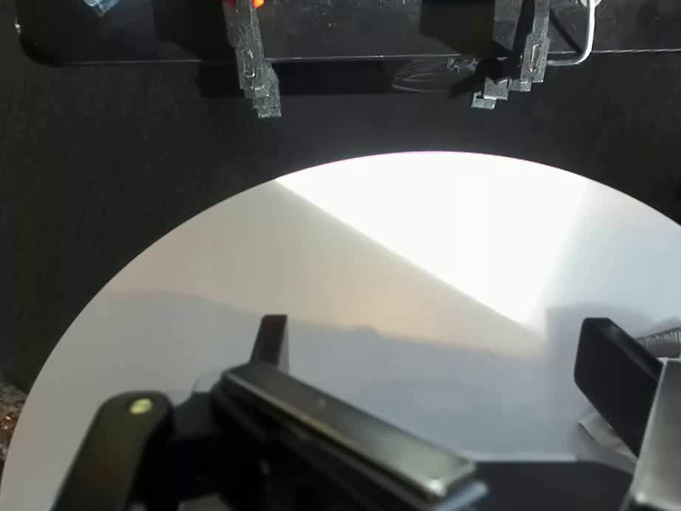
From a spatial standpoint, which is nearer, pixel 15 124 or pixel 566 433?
pixel 566 433

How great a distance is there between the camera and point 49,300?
1280 millimetres

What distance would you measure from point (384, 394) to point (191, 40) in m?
0.84

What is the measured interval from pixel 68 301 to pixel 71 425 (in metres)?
0.78

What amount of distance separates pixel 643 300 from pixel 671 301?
0.03 meters

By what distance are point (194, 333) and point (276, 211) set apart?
0.16 m

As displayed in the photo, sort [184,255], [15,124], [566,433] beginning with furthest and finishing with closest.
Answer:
[15,124], [566,433], [184,255]

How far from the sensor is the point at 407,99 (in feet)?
3.99

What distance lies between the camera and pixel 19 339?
4.248 ft

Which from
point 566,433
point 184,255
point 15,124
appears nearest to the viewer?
point 184,255

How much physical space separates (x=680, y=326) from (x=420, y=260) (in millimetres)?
300

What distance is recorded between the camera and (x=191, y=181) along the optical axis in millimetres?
1238

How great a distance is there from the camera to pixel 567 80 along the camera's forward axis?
47.65 inches

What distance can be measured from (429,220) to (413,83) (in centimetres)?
72.8

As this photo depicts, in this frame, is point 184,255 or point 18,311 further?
point 18,311

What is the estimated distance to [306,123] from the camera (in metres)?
1.22

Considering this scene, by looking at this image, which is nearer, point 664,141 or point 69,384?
point 69,384

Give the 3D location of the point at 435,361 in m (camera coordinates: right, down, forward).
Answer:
(0.106, 0.118, 0.600)

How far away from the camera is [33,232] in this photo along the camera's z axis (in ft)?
4.10

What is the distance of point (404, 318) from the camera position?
590 millimetres

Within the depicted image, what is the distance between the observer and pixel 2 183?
1.23 m

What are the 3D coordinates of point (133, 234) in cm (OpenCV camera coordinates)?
(-48.5, -4.8, 125.8)

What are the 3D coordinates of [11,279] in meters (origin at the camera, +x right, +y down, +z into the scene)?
(-0.777, 0.056, 1.267)
